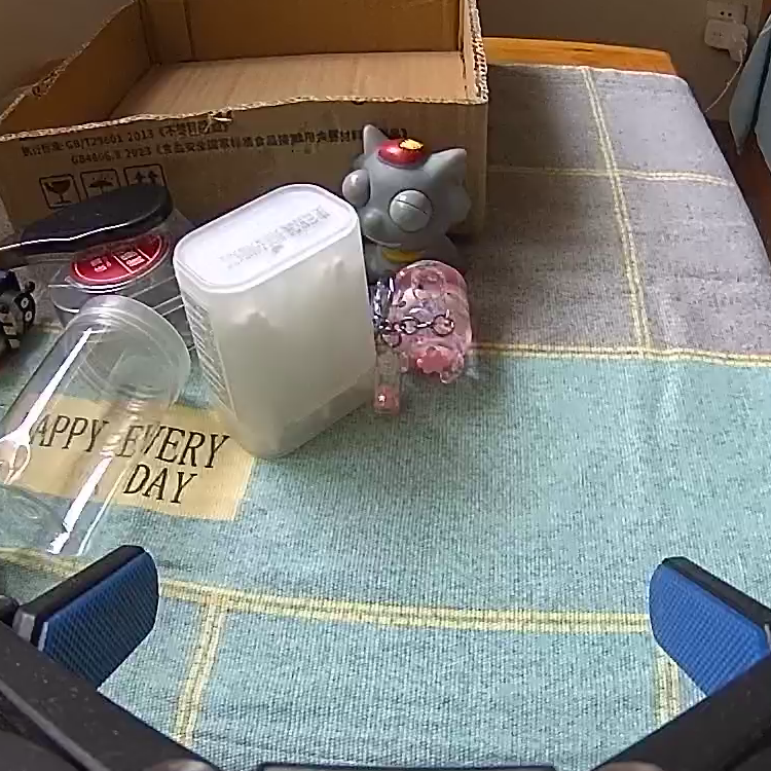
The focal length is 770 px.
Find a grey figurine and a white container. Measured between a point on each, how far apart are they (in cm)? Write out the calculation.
Grey figurine: at (406, 193), depth: about 31.2 cm
White container: at (274, 286), depth: about 24.8 cm
Offset in the image plane: about 6.4 cm
Depth offset = 31.2 - 24.8 = 6.4 cm
Distance = sqrt(offset in the image plane^2 + depth offset^2) = sqrt(6.4^2 + 6.4^2) = 9.1 cm
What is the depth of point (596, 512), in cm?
26.8
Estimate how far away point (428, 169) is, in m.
0.312
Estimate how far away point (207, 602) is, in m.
0.248
